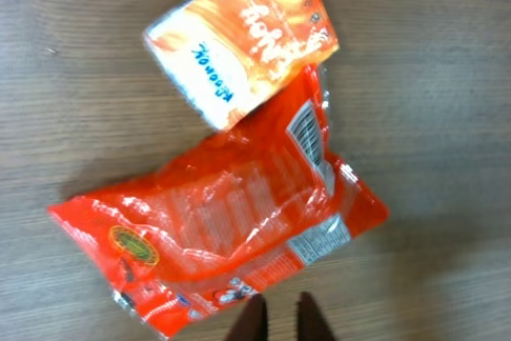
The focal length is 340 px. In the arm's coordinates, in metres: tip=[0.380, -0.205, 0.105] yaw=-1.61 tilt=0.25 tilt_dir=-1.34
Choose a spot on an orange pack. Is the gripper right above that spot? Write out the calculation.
Orange pack: pixel (200, 232)
Going straight down, the gripper lands at: (244, 202)
Error right in the picture ≈ -0.021 m
Error up in the picture ≈ -0.016 m
Picture right, in the arm's axes = (cos(yaw), sin(yaw)) = (cos(-1.61), sin(-1.61)) = (-0.039, -0.999)
Picture up, in the arm's axes = (-sin(yaw), cos(yaw)) = (0.999, -0.039)
Move = error right × picture right + error up × picture up = -0.021 × (-0.039, -0.999) + (-0.016) × (0.999, -0.039) = (-0.015, 0.022) m
Goal = tip + move = (0.380, -0.205) + (-0.015, 0.022) = (0.365, -0.183) m
Distance to move = √((-0.015)² + 0.022²) = 0.027 m
Lined up (within 0.02 m)? 0.027 ≥ 0.02, so no
